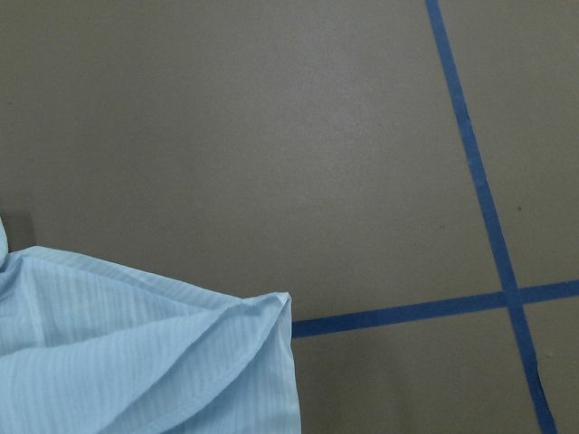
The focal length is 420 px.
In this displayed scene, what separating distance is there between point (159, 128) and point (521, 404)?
0.966 ft

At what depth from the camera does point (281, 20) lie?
32.4 centimetres

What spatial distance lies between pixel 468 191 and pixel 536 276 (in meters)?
0.070

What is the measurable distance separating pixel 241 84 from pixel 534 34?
0.749 feet

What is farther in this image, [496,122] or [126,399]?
[496,122]

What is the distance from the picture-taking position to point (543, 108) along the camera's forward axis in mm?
303

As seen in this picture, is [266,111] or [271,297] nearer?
[271,297]

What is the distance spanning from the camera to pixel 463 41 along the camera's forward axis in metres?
0.319

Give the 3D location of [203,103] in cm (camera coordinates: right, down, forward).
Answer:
(-6.4, -8.1, 30.4)

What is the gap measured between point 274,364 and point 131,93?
0.706 ft

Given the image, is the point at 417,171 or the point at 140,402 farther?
the point at 417,171

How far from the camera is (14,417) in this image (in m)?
0.241

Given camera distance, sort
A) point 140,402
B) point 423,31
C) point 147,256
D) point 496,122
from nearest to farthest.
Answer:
point 140,402 < point 147,256 < point 496,122 < point 423,31

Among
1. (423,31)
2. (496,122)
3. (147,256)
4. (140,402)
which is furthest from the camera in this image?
(423,31)

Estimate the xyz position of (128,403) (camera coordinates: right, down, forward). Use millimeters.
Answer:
(-94, 109, 242)

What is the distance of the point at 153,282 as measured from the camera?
0.876 feet

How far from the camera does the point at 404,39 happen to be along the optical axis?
0.319 m

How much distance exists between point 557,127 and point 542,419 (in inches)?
7.70

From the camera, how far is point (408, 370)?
25.5 centimetres

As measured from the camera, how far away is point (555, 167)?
291 millimetres

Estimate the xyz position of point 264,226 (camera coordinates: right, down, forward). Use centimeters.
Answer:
(-1.7, 0.7, 27.9)

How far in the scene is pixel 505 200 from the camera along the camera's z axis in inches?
11.20

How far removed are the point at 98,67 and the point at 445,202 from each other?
270 mm
